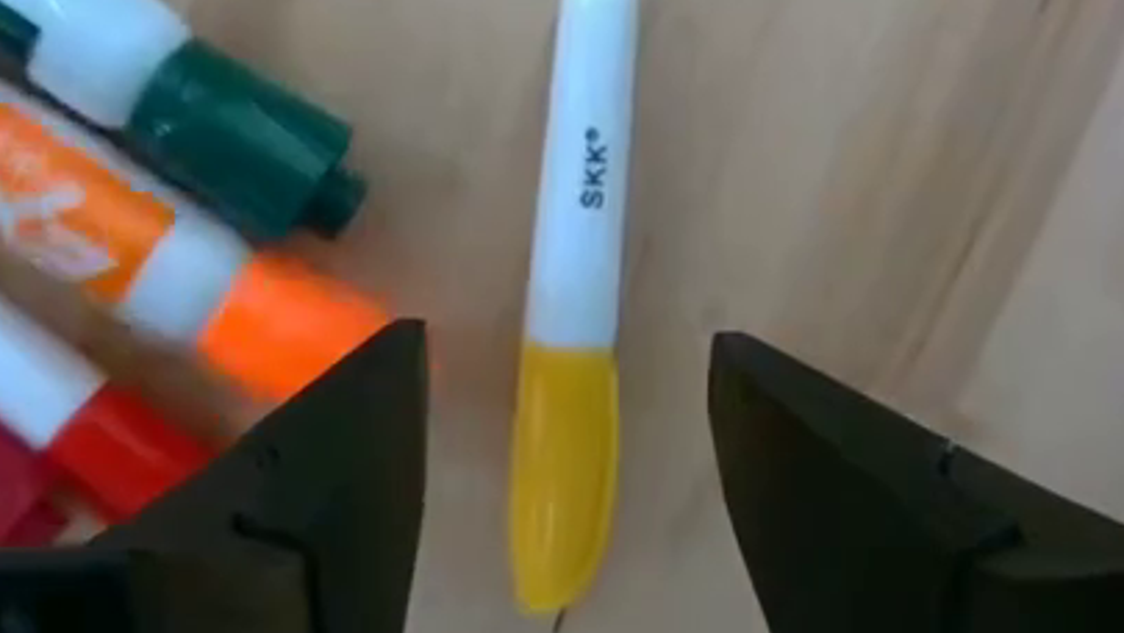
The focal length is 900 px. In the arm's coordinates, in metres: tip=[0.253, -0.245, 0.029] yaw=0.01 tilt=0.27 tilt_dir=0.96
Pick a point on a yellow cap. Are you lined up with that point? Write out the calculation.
Yellow cap: pixel (564, 467)
Going straight down, the gripper lands at: (554, 342)
Error right in the picture ≈ 0.001 m
Error up in the picture ≈ -0.018 m
Picture right, in the arm's axes = (cos(yaw), sin(yaw)) = (cos(0.01), sin(0.01)) = (1.000, 0.010)
Picture up, in the arm's axes = (-sin(yaw), cos(yaw)) = (-0.010, 1.000)
Move = error right × picture right + error up × picture up = 0.001 × (1.000, 0.010) + (-0.018) × (-0.010, 1.000) = (0.001, -0.018) m
New position = tip + move = (0.253, -0.245) + (0.001, -0.018) = (0.254, -0.263) m
Length of the move = √(0.001² + (-0.018)²) = 0.018 m
Lined up (within 0.02 m)? 0.018 < 0.02, so yes
